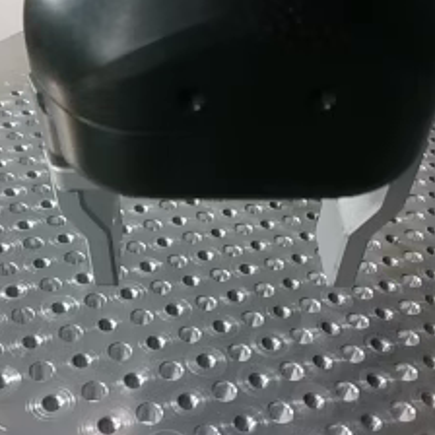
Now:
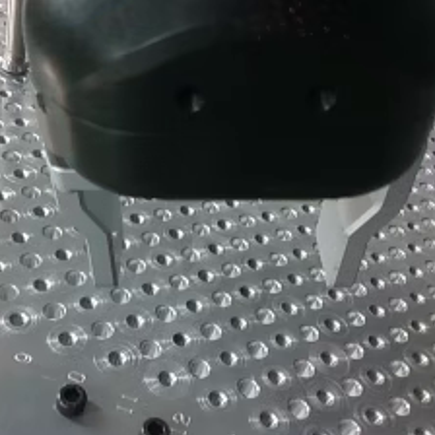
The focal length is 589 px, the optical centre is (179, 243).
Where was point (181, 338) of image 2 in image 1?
out of view
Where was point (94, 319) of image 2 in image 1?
[194, 422]
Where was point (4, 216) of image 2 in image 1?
[88, 301]
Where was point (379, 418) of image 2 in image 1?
out of view
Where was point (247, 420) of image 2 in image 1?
out of view
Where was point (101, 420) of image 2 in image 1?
out of view
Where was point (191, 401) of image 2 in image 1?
out of view
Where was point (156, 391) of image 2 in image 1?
out of view
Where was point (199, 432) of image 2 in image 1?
out of view
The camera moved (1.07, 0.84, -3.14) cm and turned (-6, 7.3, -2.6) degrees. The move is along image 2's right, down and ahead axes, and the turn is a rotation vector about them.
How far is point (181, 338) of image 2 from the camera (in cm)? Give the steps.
Same point in image 1: out of view, so can't triangulate
Estimated depth: about 23.5 cm
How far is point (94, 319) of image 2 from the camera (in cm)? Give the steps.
Same point in image 1: (194, 422)
Lens distortion: small
Corrected for the turn = (194, 422) rotated by (6, -7.3, 2.6) degrees = (113, 356)
Disparity in y = 356 - 319 = 37 px
Pixels from centre = 356 - 243 = 113 px
Depth = (focal length * move down - pixels from centre * move ahead) / disparity = (589 * 0.84 - 113 * (-3.14)) / 37 = (494.76 - (-354.82)) / 37 = 849.58 / 37 = 23.0 cm
